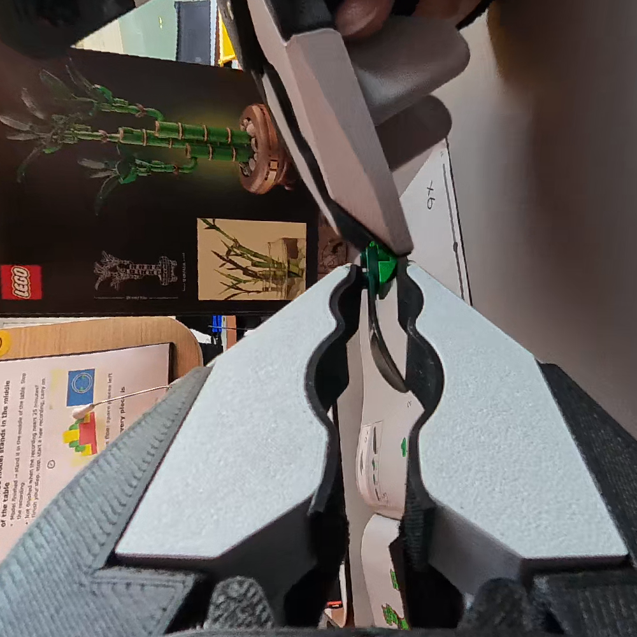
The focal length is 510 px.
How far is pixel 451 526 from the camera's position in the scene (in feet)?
0.22

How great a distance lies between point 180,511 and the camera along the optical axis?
7.3 centimetres

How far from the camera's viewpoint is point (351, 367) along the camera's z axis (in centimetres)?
42.4

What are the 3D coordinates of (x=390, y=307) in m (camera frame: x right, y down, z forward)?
(0.048, -0.007, 0.320)

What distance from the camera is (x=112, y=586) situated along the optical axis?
65 mm

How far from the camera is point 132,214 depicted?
0.40m

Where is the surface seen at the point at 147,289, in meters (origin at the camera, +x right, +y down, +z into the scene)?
(-0.126, -0.022, 0.412)

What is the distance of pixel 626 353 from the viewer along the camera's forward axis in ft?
0.46

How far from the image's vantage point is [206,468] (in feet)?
0.26

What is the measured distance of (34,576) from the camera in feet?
0.22

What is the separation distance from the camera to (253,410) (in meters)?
0.09
